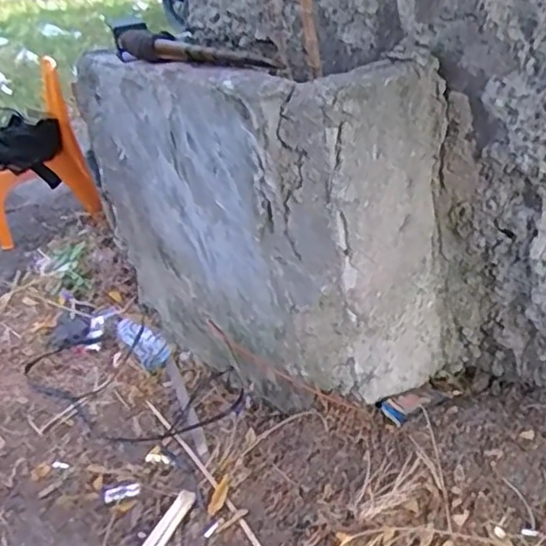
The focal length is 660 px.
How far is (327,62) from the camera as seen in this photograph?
1086 millimetres

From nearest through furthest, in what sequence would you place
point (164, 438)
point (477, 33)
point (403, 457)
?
point (477, 33)
point (403, 457)
point (164, 438)

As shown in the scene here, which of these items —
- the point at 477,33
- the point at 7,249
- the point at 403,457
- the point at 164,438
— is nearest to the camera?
the point at 477,33

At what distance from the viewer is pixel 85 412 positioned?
131.8 cm

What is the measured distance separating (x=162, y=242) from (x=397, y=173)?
52.2 cm

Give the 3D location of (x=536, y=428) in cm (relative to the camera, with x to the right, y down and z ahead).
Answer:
(39.5, 23.4, 95.7)

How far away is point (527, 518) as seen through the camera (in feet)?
2.875

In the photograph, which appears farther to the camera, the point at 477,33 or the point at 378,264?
the point at 378,264

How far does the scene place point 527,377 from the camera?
1.045 metres

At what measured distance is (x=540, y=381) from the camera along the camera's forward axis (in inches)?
40.33

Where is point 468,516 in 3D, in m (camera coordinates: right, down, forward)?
(0.273, 0.340, 0.900)

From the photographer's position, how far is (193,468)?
1.145 m

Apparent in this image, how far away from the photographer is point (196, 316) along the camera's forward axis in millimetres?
1314

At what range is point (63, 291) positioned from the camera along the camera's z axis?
1.652 m

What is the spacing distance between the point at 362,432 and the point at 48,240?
1135 mm

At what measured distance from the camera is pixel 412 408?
1050 millimetres

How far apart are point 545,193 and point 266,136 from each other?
15.29 inches

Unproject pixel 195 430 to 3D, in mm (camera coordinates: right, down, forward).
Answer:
(-137, 282, 1201)

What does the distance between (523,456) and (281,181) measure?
0.531 meters

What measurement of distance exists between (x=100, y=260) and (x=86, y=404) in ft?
1.398

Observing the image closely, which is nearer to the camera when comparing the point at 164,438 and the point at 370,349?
the point at 370,349

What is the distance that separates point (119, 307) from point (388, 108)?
902 mm

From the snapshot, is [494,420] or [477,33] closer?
[477,33]
